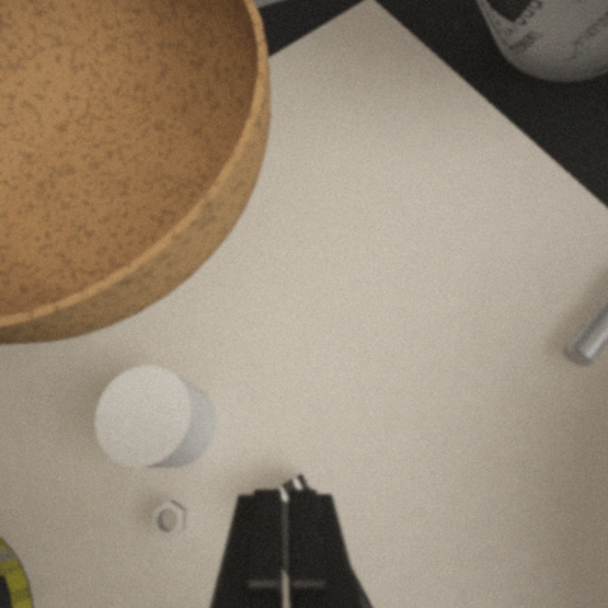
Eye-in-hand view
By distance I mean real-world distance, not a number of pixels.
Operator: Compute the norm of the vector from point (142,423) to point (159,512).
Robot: 3 centimetres
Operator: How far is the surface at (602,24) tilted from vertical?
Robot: 29°
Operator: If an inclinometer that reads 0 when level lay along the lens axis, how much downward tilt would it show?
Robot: 70°
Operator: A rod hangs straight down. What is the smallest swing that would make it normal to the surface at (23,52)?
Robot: 56°
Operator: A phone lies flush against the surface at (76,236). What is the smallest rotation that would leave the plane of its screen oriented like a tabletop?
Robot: 0°
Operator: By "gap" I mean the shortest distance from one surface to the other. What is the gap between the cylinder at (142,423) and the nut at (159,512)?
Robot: 1 centimetre
